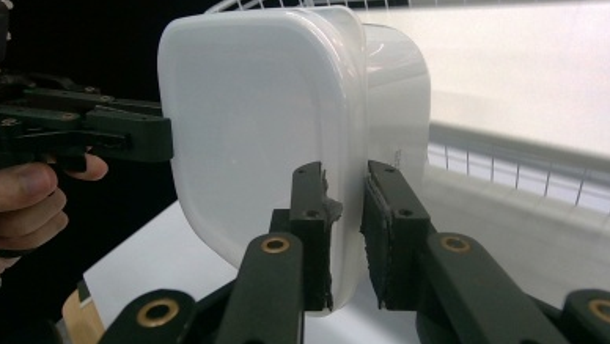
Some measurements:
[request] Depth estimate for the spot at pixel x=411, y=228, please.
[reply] Around 3.0 inches
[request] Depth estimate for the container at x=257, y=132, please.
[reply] Around 6.1 inches
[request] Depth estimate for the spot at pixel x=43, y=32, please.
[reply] Around 35.5 inches
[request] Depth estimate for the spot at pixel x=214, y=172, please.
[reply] Around 7.1 inches
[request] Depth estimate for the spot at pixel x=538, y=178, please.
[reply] Around 14.0 inches
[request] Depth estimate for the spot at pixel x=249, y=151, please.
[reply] Around 6.5 inches
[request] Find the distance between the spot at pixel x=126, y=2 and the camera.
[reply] Around 39.4 inches
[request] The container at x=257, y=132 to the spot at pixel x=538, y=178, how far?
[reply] Around 13.2 inches
